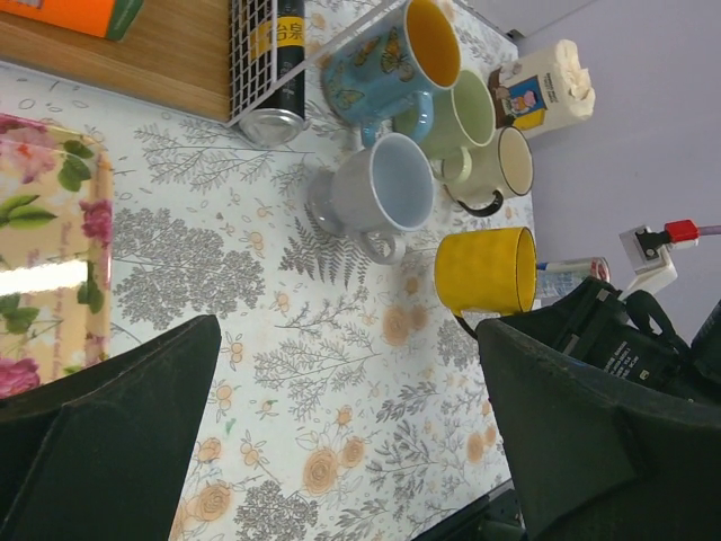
(1) From the camera's view, which of left or right makes the statement 'the yellow mug at pixel column 484, row 267 lies to the ___ of the black can at pixel column 276, row 121' untrue?
[A] right [B] left
Solution: B
(2) Which direction should a lid resting on the black can at pixel column 276, row 121 be shifted in the image to cover the yellow mug at pixel column 484, row 267 instead, left or right?
[A] right [B] left
Solution: A
(3) Sliding the flowered tray at pixel column 56, row 177 straight sideways out of the frame, which way is the longer trip, left or right?
[A] right [B] left
Solution: A
